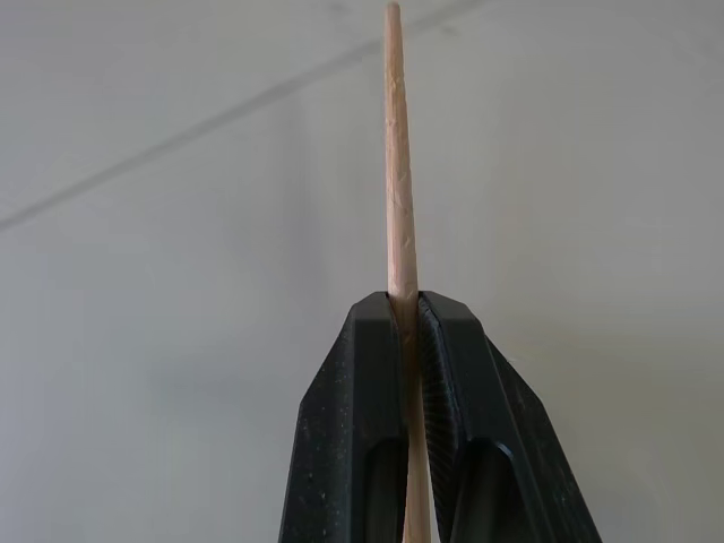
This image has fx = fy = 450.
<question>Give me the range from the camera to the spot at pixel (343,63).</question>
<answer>about 14.9 centimetres</answer>
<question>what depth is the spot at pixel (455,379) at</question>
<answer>about 6.7 centimetres</answer>
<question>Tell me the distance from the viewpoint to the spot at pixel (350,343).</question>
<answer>about 7.1 centimetres</answer>
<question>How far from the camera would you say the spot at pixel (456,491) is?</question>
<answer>about 6.4 centimetres</answer>
